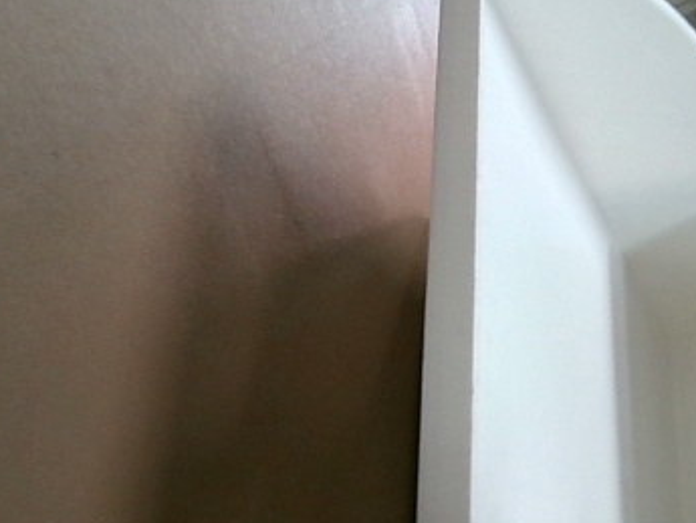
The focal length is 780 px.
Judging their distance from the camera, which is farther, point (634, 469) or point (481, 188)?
point (634, 469)

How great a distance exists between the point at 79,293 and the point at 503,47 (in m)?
0.143

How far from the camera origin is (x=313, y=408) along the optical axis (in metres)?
0.268

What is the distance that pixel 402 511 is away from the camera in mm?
313

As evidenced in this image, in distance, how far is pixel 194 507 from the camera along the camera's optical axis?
21.0 cm

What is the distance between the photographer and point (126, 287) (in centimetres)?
20.3

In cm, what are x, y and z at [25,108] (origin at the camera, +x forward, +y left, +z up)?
(18.6, 6.9, 3.3)

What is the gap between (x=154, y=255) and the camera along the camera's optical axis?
21.3 centimetres

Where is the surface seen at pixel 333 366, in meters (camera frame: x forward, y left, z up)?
(0.282, 0.004, -0.038)

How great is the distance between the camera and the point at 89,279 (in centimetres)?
19.3

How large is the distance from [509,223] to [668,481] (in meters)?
0.204

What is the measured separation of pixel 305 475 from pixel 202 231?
0.087 m

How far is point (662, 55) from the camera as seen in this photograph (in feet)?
0.837

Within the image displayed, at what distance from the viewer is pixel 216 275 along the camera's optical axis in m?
0.234

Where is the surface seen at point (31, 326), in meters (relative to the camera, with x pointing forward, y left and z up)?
(0.178, 0.067, -0.014)

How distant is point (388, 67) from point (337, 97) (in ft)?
0.181

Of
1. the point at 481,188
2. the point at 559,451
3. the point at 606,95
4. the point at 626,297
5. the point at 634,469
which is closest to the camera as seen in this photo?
the point at 481,188

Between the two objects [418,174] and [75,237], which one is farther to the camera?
[418,174]

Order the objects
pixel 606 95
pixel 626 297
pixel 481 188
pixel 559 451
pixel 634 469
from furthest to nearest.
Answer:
pixel 626 297
pixel 634 469
pixel 606 95
pixel 559 451
pixel 481 188

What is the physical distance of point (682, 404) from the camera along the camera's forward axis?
384mm

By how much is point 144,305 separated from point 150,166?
3.7cm

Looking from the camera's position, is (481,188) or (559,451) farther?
(559,451)

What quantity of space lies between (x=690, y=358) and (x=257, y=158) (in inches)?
10.22
